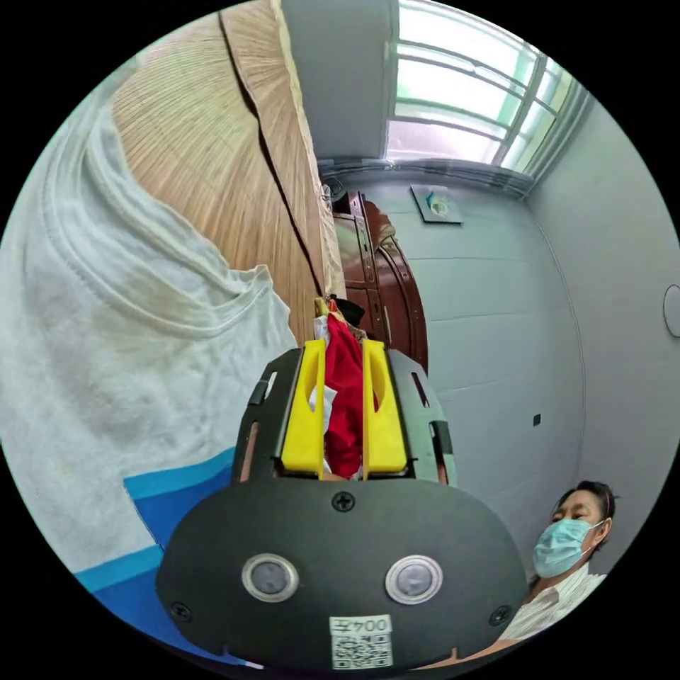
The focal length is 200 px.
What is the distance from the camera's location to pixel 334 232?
1589 millimetres

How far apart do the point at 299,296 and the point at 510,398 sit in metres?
2.126

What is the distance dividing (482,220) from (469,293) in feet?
3.669

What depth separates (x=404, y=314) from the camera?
1.695m

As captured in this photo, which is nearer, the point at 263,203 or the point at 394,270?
the point at 263,203

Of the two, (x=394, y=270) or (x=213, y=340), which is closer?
(x=213, y=340)

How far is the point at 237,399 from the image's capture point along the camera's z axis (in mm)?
249

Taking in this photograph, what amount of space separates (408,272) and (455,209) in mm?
1212

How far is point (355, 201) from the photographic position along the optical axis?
1739mm

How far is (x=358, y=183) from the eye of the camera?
1981 mm

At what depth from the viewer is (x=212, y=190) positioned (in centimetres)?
18.7

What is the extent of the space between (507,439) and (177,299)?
247.5 cm

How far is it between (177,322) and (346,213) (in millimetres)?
1995

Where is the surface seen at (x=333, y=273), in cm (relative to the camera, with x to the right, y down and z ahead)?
(-7.1, -51.7, 137.8)

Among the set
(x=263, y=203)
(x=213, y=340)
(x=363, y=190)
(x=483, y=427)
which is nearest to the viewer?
(x=213, y=340)

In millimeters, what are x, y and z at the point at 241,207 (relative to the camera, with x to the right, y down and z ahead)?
(-177, -239, 270)

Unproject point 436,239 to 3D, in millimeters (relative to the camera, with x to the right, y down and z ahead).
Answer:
(1001, -1148, 1836)

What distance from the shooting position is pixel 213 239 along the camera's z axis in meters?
0.208

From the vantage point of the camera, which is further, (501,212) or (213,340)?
(501,212)

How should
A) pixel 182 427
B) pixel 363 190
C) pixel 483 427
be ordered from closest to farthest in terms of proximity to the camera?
pixel 182 427 → pixel 483 427 → pixel 363 190

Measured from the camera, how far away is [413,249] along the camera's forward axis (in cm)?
184.3

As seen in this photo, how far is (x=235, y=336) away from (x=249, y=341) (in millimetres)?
41

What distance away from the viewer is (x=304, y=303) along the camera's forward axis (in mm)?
695
